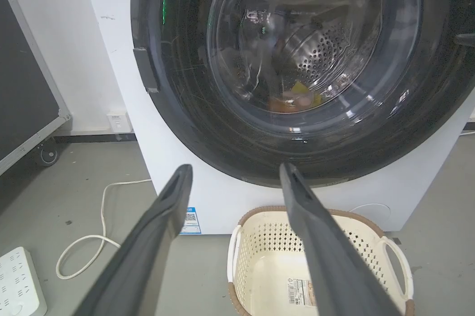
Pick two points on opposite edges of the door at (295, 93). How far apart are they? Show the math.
Real size ≈ 47.8 cm
Edges: (149, 93), (469, 93)
Size in the image = 469 − 149 = 320 px
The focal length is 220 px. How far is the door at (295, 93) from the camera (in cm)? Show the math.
Distance = focal length × real size / size in the image = 220 × 47.8 / 320 = 32.9 cm
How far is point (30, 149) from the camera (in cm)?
82.8
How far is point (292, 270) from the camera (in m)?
0.536
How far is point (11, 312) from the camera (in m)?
0.463
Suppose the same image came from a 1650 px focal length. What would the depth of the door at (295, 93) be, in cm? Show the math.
Distance = focal length × real size / size in the image = 1650 × 47.8 / 320 = 246.5 cm
